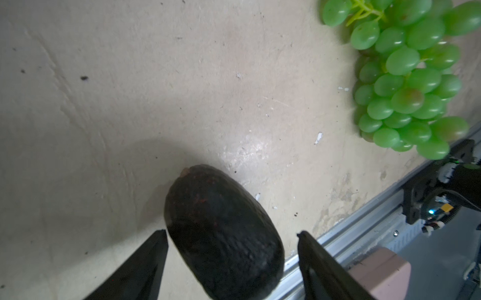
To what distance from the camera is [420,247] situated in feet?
1.021

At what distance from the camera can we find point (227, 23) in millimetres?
107

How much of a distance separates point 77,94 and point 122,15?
0.045 metres

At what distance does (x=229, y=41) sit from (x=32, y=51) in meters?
0.100

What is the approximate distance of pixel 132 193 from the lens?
103mm

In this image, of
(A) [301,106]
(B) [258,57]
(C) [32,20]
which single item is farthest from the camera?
(A) [301,106]

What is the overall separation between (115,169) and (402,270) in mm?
323

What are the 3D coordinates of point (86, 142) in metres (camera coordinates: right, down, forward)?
(-0.084, -0.004, 0.089)

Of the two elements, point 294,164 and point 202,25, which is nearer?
point 202,25

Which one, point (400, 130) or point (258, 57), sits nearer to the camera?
point (258, 57)

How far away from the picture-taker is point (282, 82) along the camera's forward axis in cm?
13.2

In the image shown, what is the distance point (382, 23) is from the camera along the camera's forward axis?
0.133m

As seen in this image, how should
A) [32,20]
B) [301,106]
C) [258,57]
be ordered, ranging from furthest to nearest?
[301,106], [258,57], [32,20]

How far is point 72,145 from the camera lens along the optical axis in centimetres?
8.6

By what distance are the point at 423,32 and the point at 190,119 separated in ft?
0.558

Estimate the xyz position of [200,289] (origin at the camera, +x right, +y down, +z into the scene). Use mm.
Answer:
(-32, 105, 138)

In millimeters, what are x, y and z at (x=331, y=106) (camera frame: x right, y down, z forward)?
(84, -37, 159)

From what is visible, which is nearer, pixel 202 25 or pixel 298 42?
pixel 202 25

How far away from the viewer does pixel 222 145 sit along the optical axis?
122mm

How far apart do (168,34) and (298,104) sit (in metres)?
0.105

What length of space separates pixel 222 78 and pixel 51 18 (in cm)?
8.6

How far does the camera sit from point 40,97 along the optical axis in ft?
0.254

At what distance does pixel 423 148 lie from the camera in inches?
5.91
